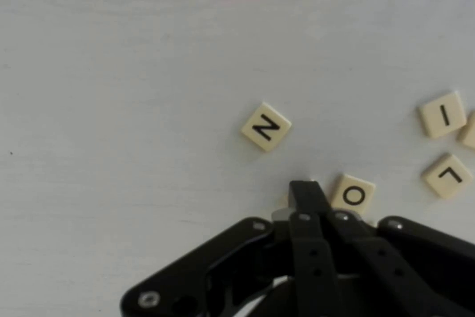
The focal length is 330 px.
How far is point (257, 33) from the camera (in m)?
0.15
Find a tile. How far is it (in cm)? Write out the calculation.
Pixel: (266, 127)
Edges: (251, 116), (281, 139)
Span in pixels = √((281 - 251)² + (139 - 116)²) = 38 px
Actual span ≈ 1.9 cm
Distance = focal length × actual span / span in pixels = 330 × 1.9 / 38 = 16.5 cm
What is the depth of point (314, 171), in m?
0.17
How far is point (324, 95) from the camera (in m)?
0.16
